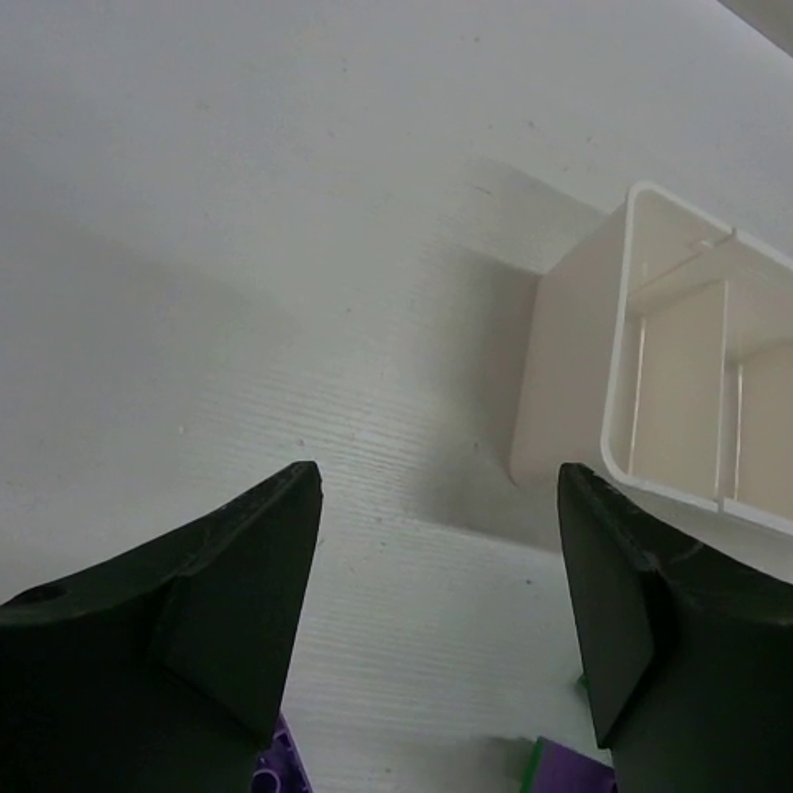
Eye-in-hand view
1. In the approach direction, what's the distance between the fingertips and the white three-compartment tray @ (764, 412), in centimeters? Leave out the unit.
16.8
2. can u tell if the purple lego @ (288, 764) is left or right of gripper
left
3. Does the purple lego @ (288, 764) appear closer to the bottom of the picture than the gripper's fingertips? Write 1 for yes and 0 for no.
1
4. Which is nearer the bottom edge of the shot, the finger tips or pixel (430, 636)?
pixel (430, 636)
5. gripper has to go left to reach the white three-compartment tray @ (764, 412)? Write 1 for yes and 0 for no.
0
